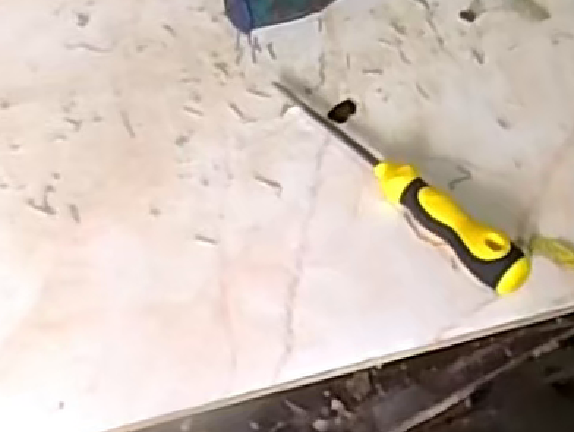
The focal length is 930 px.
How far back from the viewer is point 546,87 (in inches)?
18.46

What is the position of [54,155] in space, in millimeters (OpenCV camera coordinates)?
(-109, -28, 439)

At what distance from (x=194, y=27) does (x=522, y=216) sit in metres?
0.194

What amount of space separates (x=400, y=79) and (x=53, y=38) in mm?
179

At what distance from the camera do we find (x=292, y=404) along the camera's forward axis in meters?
0.388

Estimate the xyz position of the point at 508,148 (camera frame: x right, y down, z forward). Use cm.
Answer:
(10.9, -3.3, 45.1)

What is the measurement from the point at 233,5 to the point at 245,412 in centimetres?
20.3

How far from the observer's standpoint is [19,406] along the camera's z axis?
1.236 ft

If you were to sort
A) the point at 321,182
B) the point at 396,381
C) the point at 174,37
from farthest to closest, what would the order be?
the point at 174,37, the point at 321,182, the point at 396,381

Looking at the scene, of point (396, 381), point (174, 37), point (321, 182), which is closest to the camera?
point (396, 381)

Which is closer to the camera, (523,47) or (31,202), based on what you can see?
(31,202)

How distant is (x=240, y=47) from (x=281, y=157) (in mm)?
71

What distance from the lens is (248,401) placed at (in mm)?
385

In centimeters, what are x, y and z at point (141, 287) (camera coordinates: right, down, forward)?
(-6.3, 3.1, 40.4)

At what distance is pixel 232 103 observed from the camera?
0.459 meters

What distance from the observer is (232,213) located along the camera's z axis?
16.75 inches

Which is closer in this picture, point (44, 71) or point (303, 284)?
point (303, 284)

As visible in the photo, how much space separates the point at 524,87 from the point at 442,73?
0.042 meters

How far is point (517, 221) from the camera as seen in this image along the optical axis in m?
0.427

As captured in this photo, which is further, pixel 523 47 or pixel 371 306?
pixel 523 47

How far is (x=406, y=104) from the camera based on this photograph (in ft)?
1.510

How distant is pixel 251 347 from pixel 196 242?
56mm

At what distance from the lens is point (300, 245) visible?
1.370ft
